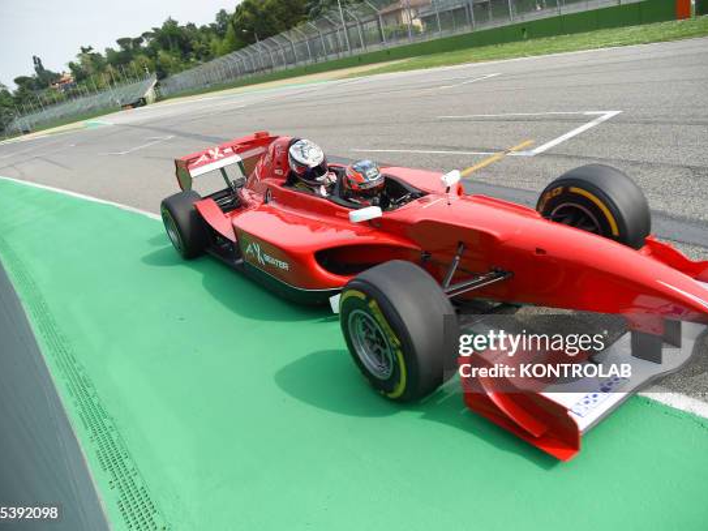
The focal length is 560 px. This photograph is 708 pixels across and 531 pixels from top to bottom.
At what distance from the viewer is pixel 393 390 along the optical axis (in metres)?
3.38

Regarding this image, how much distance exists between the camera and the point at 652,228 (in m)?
5.04

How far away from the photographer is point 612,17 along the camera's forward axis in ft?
73.6

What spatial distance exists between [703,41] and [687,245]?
539 inches

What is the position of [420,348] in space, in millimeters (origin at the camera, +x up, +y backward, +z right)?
(-461, -3076, 368)

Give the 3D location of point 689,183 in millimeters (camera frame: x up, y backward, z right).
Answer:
(887, -5927, 3622)

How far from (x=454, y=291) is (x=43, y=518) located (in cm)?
256

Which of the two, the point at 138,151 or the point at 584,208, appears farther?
the point at 138,151

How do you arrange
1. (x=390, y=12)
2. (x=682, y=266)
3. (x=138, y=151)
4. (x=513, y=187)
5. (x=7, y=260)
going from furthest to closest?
(x=390, y=12), (x=138, y=151), (x=7, y=260), (x=513, y=187), (x=682, y=266)

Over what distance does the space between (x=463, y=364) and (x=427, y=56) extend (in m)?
31.3

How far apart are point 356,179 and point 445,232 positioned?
1.04m

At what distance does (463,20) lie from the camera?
3037cm

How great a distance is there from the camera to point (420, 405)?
344 centimetres

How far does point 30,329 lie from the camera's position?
6.03 meters

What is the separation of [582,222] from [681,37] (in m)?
16.2

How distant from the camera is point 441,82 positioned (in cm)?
1842

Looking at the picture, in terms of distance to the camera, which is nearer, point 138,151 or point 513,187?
point 513,187

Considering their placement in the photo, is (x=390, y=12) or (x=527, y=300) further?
(x=390, y=12)

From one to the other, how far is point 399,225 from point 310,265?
2.61 ft

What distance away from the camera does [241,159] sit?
760 cm

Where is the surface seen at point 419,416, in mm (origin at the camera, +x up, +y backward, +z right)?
(-910, -3349, 393)

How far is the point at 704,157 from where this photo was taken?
258 inches

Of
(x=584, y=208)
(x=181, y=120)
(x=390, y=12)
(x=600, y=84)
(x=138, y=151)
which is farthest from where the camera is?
(x=390, y=12)
